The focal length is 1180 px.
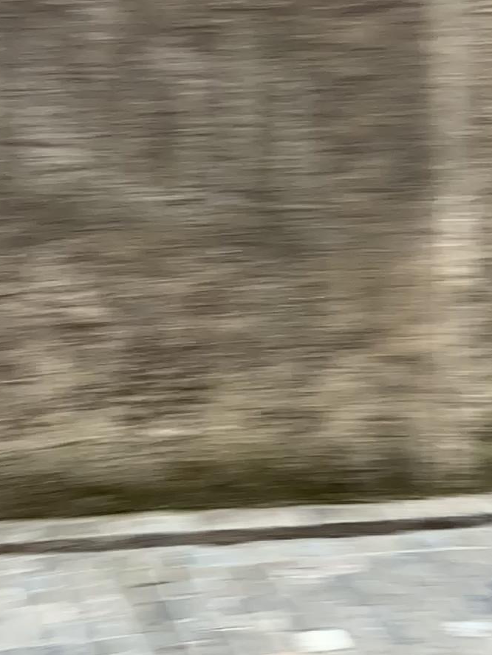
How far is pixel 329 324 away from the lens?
3.43m

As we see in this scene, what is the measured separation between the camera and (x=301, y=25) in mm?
3307

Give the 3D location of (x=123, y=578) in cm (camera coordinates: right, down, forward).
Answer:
(-32, 66, 304)

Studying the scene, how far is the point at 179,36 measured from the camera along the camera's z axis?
325cm

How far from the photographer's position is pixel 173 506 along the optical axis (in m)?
3.45

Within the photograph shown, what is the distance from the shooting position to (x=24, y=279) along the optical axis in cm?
327

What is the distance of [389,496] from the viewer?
3.56 m

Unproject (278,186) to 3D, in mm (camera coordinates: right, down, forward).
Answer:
(94, -393, 3354)

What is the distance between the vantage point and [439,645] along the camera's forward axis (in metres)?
2.72

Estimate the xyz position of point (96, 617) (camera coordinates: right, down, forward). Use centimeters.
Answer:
(-36, 71, 283)

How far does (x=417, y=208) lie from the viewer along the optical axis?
11.3 ft

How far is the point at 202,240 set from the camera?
334cm
